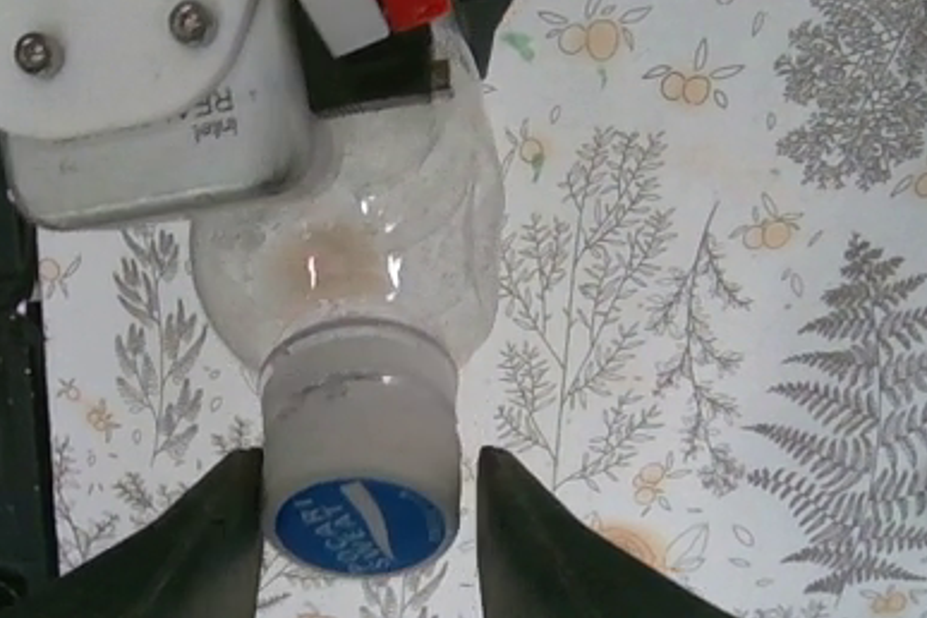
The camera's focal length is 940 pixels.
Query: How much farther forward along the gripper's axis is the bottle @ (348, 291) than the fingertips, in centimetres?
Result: Looks like 2.2 centimetres.
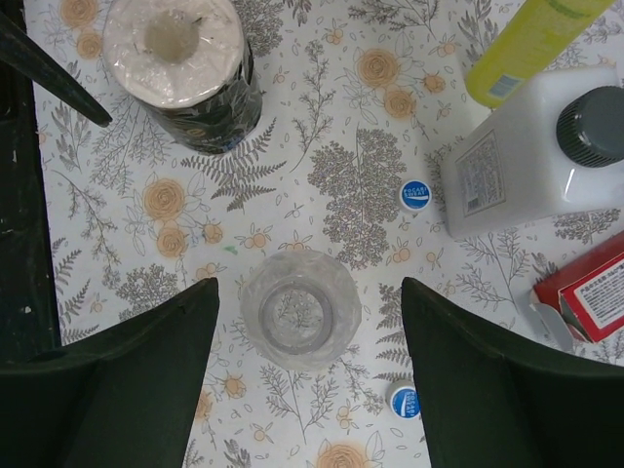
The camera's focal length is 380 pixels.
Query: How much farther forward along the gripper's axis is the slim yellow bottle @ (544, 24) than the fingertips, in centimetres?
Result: Looks like 18.8 centimetres.
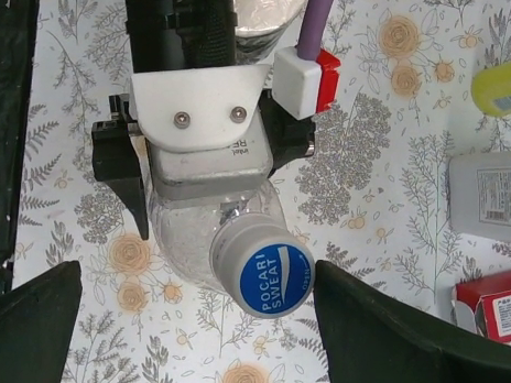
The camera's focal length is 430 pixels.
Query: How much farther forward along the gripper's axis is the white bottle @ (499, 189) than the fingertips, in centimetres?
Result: Looks like 16.2 centimetres.
